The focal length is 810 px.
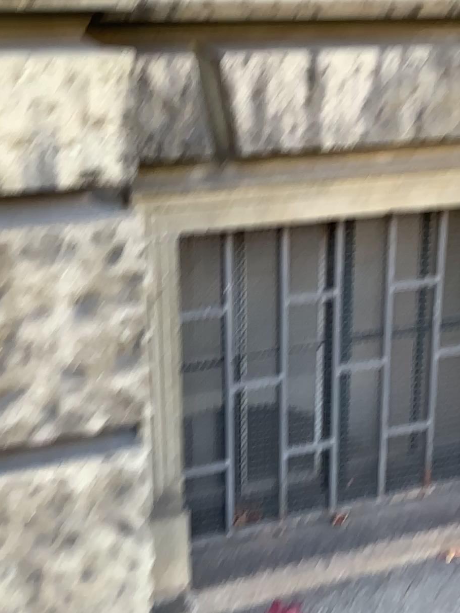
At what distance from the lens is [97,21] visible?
1.66m

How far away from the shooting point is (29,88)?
1.41 m

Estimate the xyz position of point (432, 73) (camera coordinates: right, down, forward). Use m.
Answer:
(0.52, -0.60, 2.10)

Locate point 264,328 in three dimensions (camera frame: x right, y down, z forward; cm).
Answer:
(10, 6, 234)

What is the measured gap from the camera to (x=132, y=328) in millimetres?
1655

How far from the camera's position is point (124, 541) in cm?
178

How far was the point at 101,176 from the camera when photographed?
1.54 meters

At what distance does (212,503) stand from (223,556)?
15 centimetres

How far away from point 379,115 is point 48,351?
1071 millimetres

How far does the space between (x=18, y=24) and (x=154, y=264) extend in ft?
2.22

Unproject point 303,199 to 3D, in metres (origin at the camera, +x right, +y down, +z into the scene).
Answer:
(0.19, -0.28, 2.12)

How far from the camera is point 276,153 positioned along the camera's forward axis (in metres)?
2.04

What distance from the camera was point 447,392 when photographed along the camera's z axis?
272 cm

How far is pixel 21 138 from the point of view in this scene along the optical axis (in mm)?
1436

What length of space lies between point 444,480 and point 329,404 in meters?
0.58

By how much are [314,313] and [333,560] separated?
0.74 metres

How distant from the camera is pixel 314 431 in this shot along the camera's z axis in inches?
101

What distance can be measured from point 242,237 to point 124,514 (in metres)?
0.83
